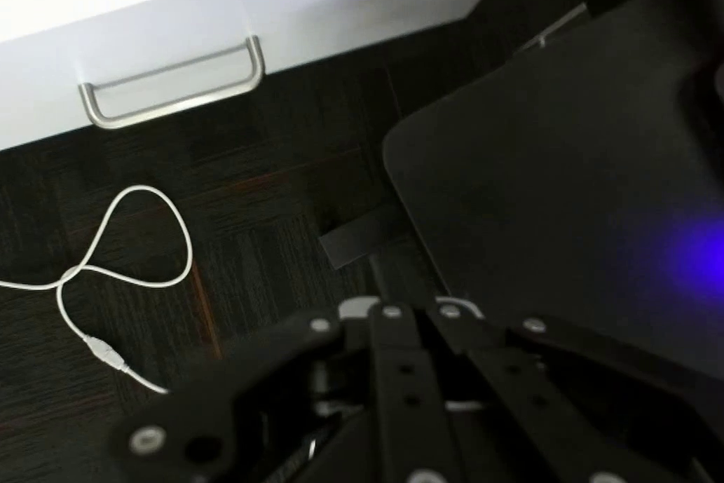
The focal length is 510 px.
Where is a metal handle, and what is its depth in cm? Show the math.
Pixel: (109, 123)
Opposite edges: (85, 110), (263, 60)
Apparent span = √((263 - 85)² + (110 - 60)²) = 185 px
Actual span ≈ 10.4 cm
Distance from the camera = focal length × actual span / apparent span = 510 × 10.4 / 185 = 28.7 cm
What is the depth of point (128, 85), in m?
0.311
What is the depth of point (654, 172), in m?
0.252
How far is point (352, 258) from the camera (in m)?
0.961
